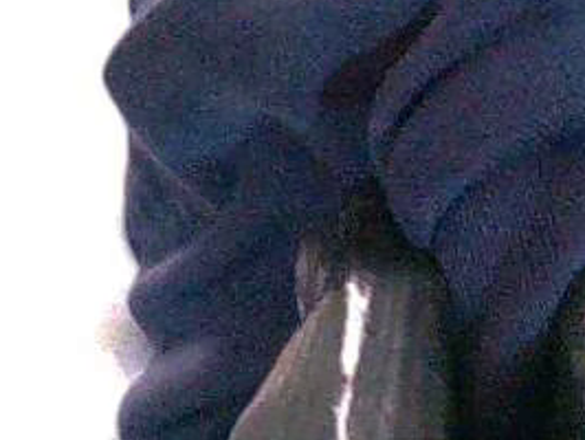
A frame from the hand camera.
The spot at pixel 568,320 appears at a camera distance of seven centimetres.
The spot at pixel 344,25 appears at a camera distance of nine centimetres.
The spot at pixel 390,309 appears at a camera distance of seven centimetres.
